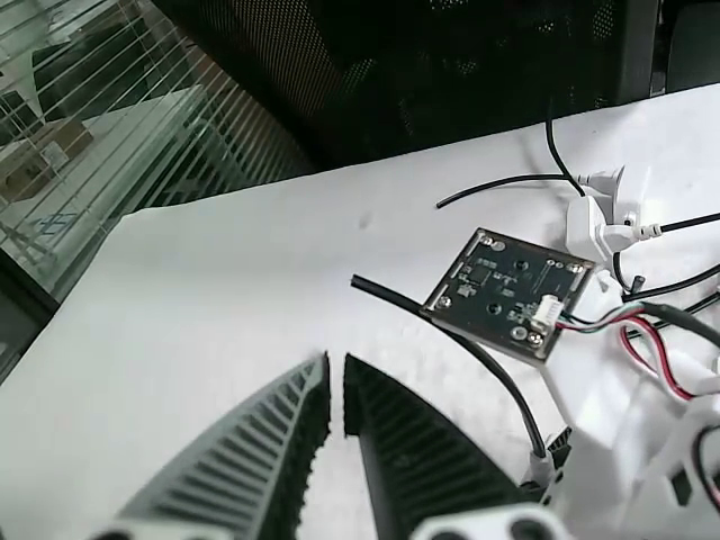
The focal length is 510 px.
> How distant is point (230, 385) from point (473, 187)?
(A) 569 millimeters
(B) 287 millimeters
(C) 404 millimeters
(B)
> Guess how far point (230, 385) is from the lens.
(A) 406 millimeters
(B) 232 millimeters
(A)
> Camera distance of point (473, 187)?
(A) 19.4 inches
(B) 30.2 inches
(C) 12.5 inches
(A)
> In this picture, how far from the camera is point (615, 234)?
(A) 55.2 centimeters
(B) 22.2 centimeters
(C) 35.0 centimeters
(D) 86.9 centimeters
(C)
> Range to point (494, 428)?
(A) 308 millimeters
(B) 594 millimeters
(A)
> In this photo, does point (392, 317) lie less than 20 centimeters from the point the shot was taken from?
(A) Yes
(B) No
(B)
